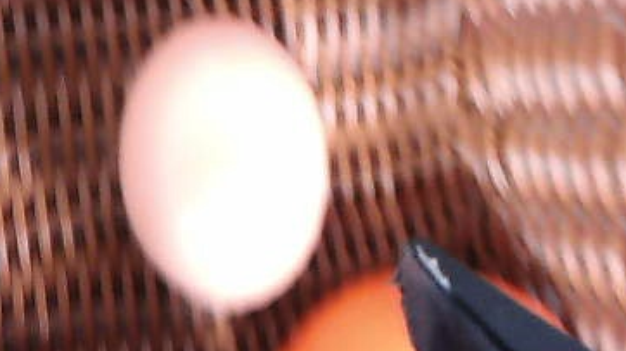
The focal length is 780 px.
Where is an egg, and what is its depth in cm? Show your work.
Pixel: (222, 125)
Endpoints: (223, 18), (223, 312)
Span in pixels = 312 - 18 = 294 px
True span ~ 6.1 cm
Depth = focal length * true span / span in pixels = 780 * 6.1 / 294 = 16.2 cm
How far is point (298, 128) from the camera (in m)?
0.153
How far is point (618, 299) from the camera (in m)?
0.169
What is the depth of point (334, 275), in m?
0.194
